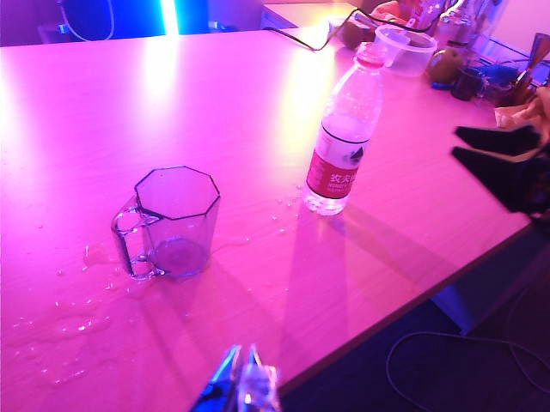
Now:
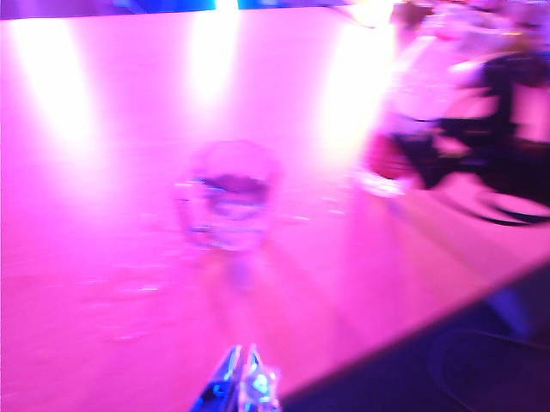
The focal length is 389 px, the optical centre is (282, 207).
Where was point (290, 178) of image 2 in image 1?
[236, 200]
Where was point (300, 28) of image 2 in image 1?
[245, 51]
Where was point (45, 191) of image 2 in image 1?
out of view
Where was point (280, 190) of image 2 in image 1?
[225, 213]
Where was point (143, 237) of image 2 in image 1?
[84, 270]
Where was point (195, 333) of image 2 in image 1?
[138, 364]
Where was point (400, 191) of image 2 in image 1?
[340, 208]
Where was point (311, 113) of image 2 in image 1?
[256, 135]
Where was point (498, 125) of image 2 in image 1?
moved
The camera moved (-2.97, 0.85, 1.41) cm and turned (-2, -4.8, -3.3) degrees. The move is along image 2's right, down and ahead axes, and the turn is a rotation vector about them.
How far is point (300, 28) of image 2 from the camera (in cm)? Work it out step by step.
Same point in image 1: (245, 51)
Lens distortion: small
Corrected for the turn = (245, 51) rotated by (2, 4.8, 3.3) degrees = (287, 35)
Parallax in x = 287 - 300 = -13 px
Pixels from centre = 287 - 282 = 5 px
Depth = (focal length * move right - pixels from centre * move ahead) / parallax = (389 * (-2.97) - 5 * 1.41) / (-13) = (-1155.33 - 7.05) / (-13) = -1162.38 / (-13) = 89.4 cm
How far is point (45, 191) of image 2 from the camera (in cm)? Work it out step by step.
Same point in image 1: out of view, so can't triangulate
Depth: about 46.3 cm
